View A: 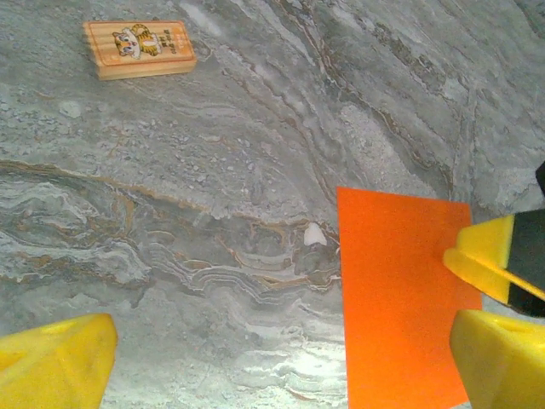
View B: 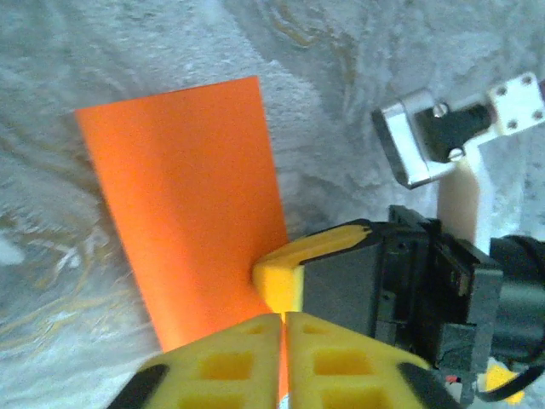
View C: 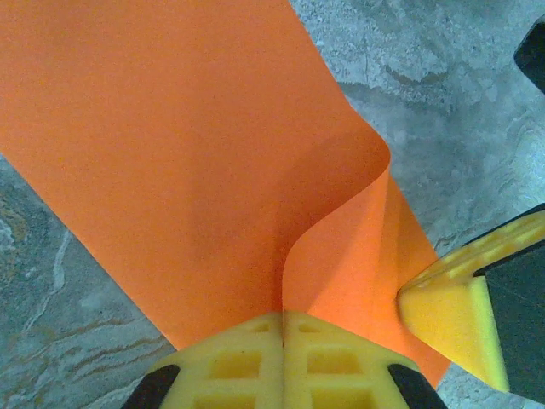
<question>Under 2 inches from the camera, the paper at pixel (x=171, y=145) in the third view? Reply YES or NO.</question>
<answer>NO.</answer>
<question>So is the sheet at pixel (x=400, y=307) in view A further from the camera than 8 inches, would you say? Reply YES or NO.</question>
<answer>YES.</answer>
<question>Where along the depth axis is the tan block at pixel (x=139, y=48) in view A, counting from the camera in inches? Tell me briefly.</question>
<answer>Roughly 7.8 inches from the viewpoint.</answer>
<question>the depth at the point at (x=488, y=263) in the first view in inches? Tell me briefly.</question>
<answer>The depth is 8.3 inches.</answer>
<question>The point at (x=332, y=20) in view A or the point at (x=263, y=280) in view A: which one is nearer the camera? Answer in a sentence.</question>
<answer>The point at (x=263, y=280) in view A is nearer the lens.</answer>
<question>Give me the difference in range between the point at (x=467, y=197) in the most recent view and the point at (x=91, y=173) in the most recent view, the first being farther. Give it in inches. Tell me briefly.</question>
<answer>Close to 2.8 inches.</answer>
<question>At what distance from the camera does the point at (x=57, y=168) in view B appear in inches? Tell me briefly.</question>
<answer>Close to 4.7 inches.</answer>
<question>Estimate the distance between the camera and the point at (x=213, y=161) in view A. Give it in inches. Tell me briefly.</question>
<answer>That's 8.9 inches.</answer>
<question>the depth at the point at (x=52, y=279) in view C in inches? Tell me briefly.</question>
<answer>That's 3.2 inches.</answer>
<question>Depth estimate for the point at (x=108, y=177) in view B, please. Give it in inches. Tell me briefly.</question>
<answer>Estimated at 5.1 inches.</answer>
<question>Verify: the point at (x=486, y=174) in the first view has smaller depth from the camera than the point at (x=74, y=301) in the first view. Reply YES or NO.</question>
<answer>NO.</answer>
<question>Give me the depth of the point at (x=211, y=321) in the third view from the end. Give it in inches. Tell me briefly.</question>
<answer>I'd say 8.1 inches.</answer>
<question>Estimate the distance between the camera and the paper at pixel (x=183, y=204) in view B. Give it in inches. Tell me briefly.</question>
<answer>Roughly 5.9 inches from the viewpoint.</answer>
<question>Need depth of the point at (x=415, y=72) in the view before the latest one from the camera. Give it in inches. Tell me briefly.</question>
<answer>About 10.0 inches from the camera.</answer>
